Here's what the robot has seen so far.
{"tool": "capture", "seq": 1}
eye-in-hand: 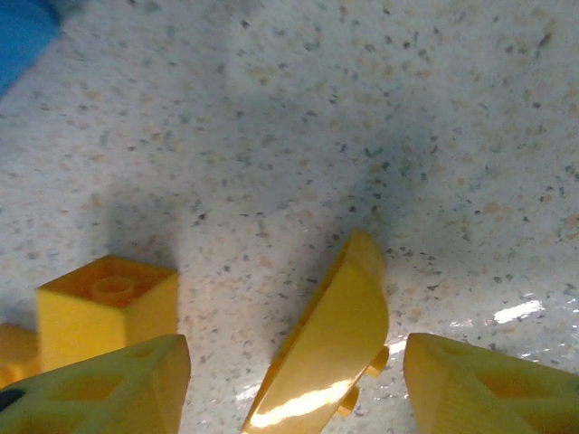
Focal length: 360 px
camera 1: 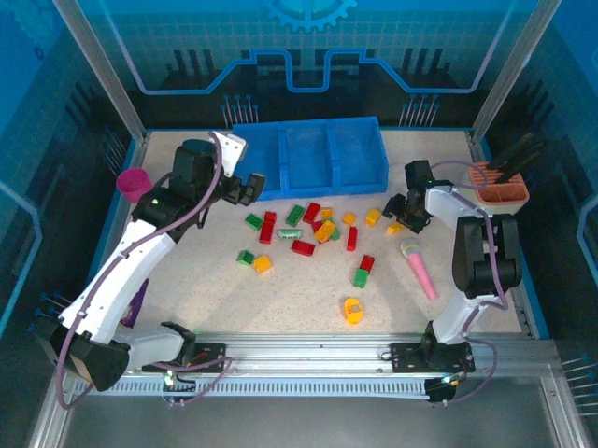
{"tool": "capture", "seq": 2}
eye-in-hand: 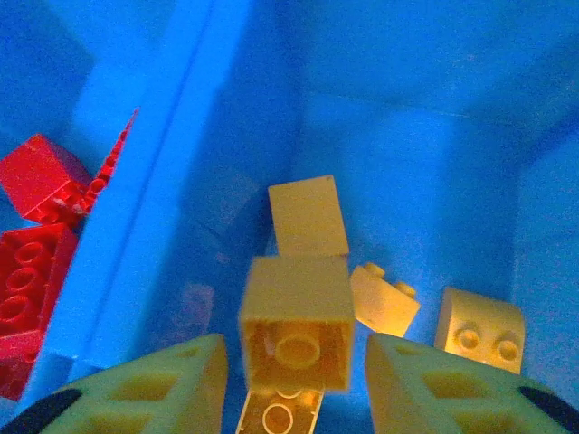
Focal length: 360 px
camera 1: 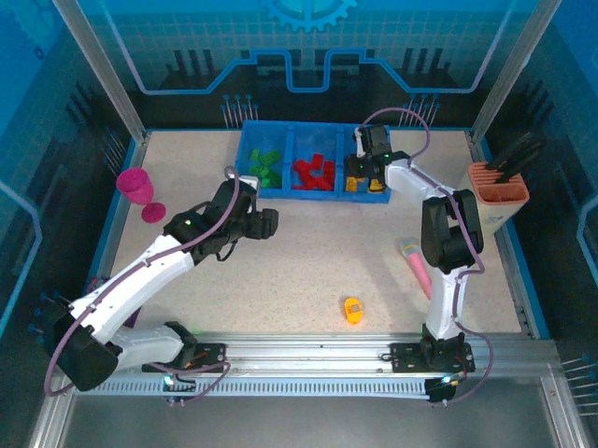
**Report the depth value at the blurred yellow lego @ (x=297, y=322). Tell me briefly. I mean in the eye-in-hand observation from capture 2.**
About 89mm from the camera.

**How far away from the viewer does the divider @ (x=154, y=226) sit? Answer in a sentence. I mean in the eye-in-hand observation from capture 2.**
The depth is 87mm.

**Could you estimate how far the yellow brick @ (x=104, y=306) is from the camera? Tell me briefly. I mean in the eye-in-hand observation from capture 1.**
104mm from the camera.

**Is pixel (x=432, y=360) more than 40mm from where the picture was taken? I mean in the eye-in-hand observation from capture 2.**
Yes

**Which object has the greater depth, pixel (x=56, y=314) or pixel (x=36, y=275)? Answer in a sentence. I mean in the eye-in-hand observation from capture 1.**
Pixel (x=36, y=275), it's more distant.

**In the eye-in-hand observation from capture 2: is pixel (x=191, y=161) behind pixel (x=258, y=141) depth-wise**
No

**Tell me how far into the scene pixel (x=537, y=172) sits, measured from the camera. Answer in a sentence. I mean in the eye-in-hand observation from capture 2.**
It's roughly 177mm from the lens.

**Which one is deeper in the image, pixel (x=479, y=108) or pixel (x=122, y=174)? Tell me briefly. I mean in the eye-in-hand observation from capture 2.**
pixel (x=479, y=108)

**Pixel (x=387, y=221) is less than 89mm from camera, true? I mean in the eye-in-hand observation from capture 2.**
No

